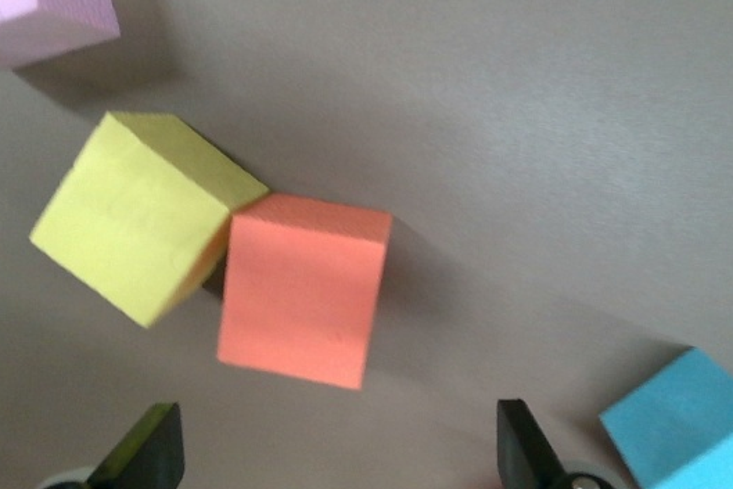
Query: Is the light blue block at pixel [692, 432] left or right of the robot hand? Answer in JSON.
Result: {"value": "right"}
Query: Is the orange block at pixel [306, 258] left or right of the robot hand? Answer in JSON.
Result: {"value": "left"}
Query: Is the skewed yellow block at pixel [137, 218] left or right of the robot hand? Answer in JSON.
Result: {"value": "left"}
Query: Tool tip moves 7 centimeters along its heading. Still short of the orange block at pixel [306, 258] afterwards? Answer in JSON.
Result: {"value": false}
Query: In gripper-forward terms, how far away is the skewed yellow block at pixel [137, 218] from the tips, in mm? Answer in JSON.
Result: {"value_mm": 52}
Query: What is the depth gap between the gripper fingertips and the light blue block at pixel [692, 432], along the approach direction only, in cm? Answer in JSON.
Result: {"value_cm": 5.4}
